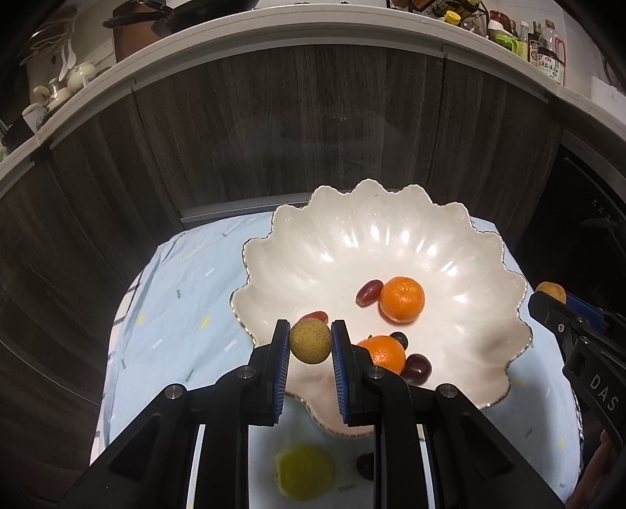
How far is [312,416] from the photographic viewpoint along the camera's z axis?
0.13m

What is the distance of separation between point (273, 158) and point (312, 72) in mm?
187

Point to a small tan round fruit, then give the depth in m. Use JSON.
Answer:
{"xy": [310, 342], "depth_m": 0.105}

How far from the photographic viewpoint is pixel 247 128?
38.5 centimetres

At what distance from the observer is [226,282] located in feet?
0.93

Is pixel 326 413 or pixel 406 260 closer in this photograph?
pixel 326 413

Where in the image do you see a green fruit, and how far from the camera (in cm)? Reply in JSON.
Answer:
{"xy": [304, 472], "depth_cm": 11.9}

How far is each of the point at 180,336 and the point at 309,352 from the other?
0.20 metres

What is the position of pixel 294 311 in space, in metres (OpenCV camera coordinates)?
(-0.016, 0.045, 0.239)

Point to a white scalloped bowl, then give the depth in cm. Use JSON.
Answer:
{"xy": [391, 250], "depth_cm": 29.4}

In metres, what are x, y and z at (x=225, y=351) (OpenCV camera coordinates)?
(-0.086, 0.087, 0.223)

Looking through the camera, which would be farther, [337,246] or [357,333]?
[337,246]

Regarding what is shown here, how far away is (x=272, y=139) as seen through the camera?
1.335 ft

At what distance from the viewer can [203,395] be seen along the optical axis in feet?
0.22

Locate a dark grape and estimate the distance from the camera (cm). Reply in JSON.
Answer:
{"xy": [366, 466], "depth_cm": 13.3}

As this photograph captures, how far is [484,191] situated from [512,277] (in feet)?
1.46

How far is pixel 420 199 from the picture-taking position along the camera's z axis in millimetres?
278

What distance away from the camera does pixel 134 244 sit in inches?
22.19

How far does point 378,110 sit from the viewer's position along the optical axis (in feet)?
1.20

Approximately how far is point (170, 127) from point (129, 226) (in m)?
0.32

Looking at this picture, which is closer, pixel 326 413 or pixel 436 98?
pixel 326 413
